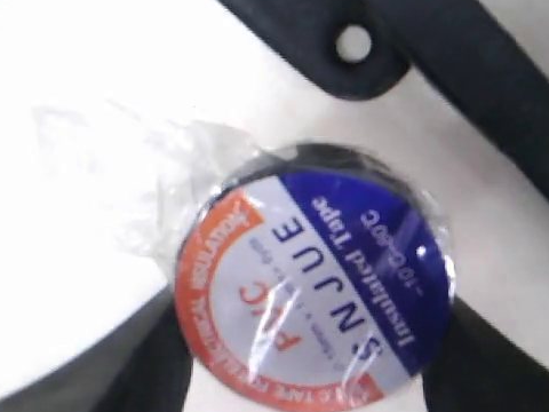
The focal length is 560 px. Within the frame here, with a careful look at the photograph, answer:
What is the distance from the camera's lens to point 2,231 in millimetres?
152

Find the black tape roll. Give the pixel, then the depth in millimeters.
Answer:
(313, 279), 97 millimeters

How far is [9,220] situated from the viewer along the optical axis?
0.150m

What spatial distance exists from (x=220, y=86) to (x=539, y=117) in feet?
0.223

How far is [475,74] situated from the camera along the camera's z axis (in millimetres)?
105

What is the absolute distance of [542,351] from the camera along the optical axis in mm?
137

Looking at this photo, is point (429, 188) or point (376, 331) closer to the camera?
point (376, 331)

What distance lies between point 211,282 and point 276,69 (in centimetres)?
5.3

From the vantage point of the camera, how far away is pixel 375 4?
0.341 ft

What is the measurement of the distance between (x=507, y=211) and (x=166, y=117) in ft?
0.269

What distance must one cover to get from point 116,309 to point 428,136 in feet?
0.305

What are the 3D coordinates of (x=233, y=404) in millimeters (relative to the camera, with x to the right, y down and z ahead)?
(-5, 25, 73)

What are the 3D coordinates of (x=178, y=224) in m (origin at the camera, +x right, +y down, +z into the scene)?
(-0.023, 0.005, 0.139)

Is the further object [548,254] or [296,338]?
[548,254]

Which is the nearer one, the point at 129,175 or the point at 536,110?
the point at 536,110

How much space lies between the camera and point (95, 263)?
0.150m

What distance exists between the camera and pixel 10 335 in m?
0.163

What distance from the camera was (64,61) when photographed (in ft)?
0.434
